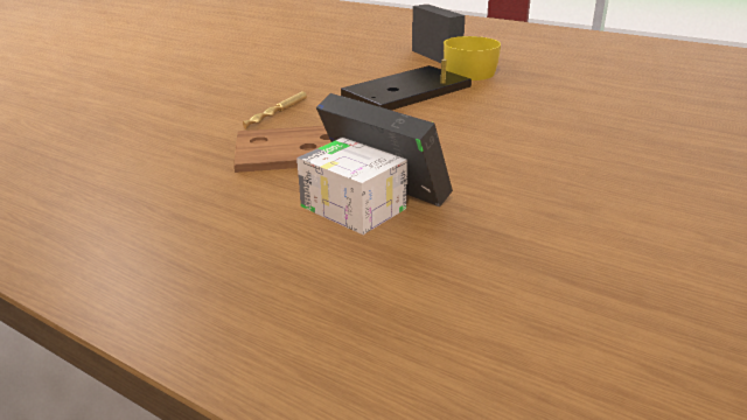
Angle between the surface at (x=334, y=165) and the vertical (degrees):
89 degrees
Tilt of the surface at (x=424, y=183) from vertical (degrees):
23 degrees
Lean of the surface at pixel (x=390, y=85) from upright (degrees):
88 degrees
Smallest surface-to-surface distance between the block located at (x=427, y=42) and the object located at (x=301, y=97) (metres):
0.22 m
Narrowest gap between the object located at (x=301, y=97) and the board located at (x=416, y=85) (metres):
0.04 m
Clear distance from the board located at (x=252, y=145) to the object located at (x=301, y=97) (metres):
0.02 m
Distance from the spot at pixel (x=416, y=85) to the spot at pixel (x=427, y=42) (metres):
0.16 m
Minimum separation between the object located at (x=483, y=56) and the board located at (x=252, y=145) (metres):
0.22 m
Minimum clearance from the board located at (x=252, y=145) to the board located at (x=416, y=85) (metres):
0.07 m
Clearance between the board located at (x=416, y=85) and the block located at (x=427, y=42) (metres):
0.04 m
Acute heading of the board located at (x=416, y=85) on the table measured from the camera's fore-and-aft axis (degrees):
52 degrees
